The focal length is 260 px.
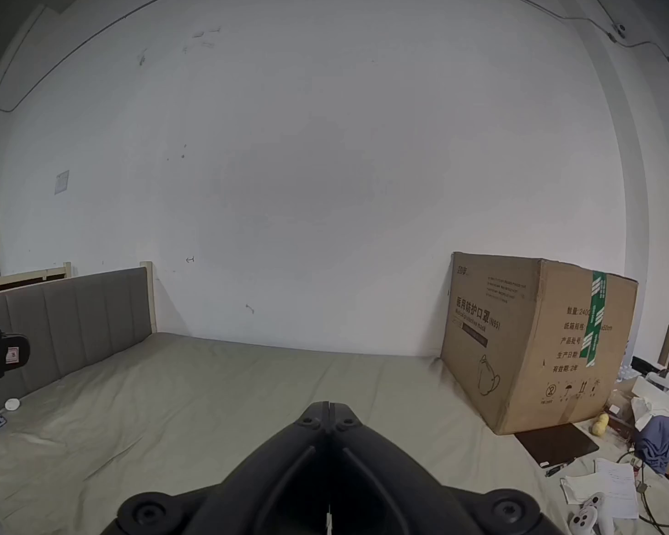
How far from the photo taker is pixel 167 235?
1182mm

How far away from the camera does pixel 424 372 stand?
3.160 feet

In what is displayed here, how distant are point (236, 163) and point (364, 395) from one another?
1.144 m

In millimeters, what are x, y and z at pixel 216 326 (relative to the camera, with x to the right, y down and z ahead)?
(-596, 290, 1197)

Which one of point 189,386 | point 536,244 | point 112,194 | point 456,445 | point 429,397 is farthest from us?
point 112,194

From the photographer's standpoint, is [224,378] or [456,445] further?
[224,378]

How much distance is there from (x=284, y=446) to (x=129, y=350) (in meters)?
1.272

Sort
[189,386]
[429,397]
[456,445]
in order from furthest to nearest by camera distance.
1. [429,397]
2. [189,386]
3. [456,445]

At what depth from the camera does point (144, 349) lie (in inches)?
36.98

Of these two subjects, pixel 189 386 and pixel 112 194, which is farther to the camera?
pixel 112 194

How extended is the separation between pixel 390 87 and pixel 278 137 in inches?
23.49

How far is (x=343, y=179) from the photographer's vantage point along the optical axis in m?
1.123

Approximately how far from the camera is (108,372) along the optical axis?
66.7cm

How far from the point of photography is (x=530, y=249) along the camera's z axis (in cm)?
108.7

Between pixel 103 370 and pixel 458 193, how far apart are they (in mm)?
1669

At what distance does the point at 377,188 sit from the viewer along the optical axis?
1119 mm

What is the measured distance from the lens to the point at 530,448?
45.3 centimetres

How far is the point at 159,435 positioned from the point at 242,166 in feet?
3.702

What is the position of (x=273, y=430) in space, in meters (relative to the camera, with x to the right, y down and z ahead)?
(-0.154, 0.409, 0.559)

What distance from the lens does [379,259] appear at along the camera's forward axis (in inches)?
44.87

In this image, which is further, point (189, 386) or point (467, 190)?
point (467, 190)

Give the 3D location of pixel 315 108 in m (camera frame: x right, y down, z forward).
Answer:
(-0.086, -0.765, 1.106)

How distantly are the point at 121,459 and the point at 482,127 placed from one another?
1798 mm
